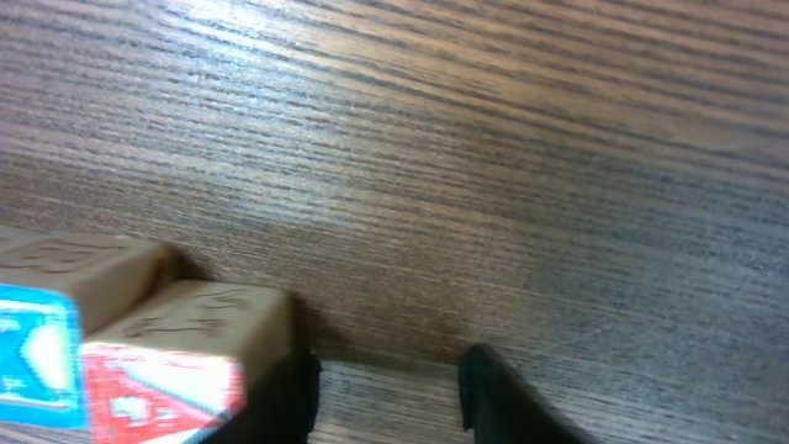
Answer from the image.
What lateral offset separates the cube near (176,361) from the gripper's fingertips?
37 millimeters left.

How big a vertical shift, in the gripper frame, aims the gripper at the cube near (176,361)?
20 millimeters up.

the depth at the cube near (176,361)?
About 69 millimeters.

